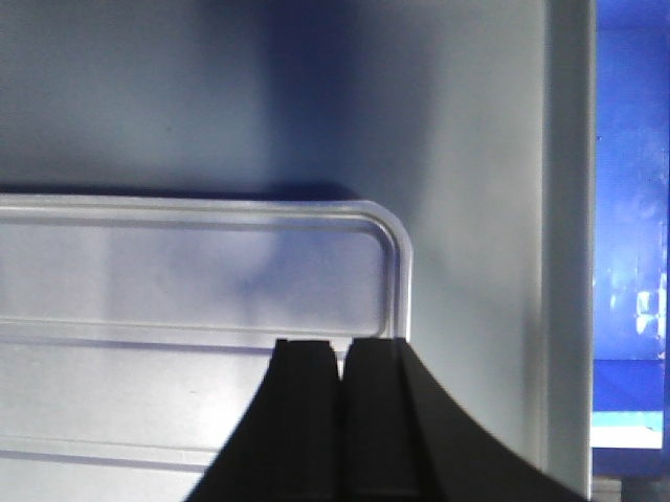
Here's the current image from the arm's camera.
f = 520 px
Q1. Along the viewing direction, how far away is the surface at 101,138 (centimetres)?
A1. The camera is 17.6 centimeters from the surface at 101,138.

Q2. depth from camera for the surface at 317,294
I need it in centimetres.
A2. The camera is 16.4 centimeters from the surface at 317,294.

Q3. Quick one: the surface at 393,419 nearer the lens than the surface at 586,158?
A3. yes

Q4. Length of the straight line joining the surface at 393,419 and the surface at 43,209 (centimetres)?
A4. Roughly 13.3 centimeters in a straight line.

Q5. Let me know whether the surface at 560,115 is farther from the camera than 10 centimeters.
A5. yes

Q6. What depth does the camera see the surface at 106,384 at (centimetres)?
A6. 16.3 centimeters or so.

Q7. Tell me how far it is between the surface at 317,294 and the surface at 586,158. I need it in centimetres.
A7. Estimated: 9.5 centimeters.

